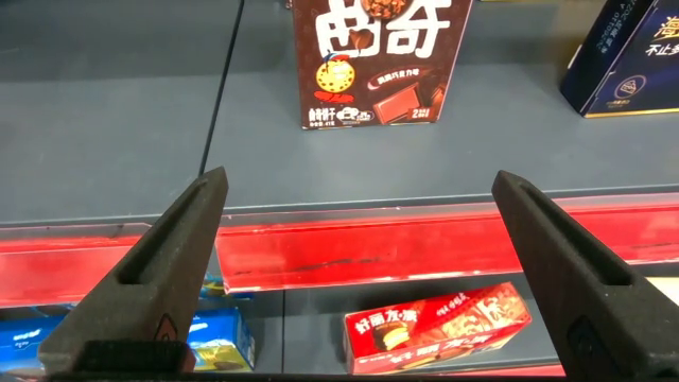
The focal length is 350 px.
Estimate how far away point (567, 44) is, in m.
0.290
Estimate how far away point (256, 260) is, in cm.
18.8
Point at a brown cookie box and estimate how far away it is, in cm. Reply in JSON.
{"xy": [379, 58], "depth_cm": 18.7}
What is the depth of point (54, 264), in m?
0.184
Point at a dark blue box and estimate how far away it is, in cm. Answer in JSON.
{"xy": [626, 53], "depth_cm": 19.6}
